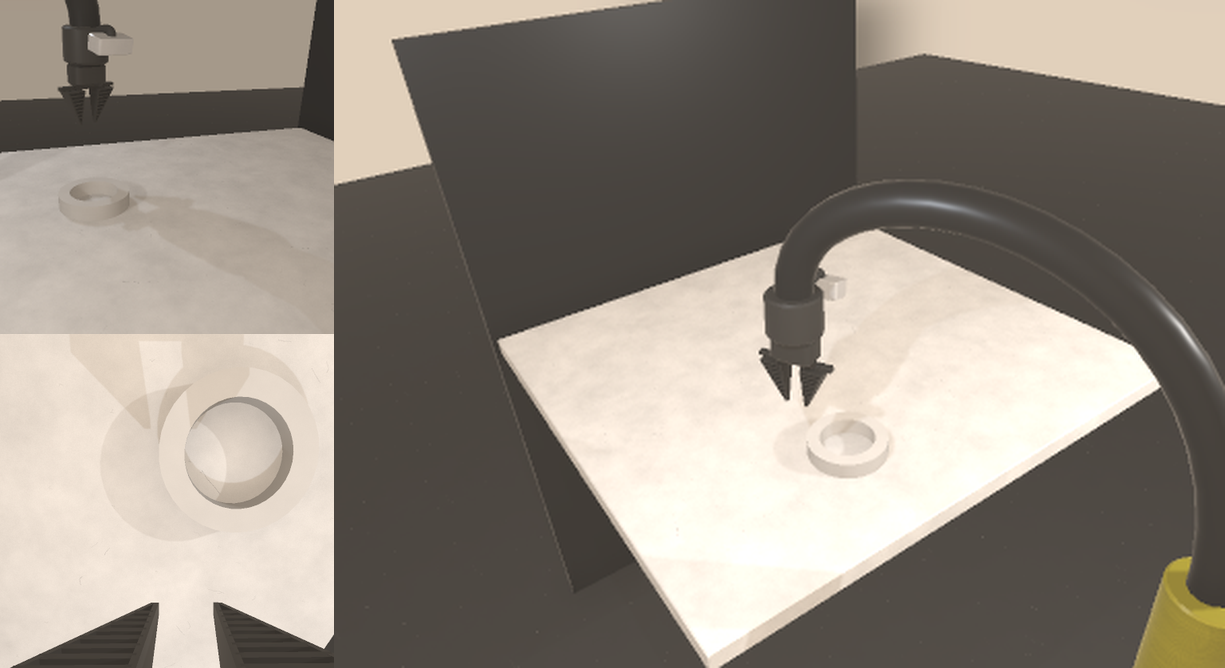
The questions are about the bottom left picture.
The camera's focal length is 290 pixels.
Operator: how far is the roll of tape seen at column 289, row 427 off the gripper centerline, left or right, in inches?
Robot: Maybe 2.8 inches to the right.
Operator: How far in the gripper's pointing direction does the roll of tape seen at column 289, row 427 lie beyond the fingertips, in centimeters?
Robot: 8.6 centimeters in the pointing direction.
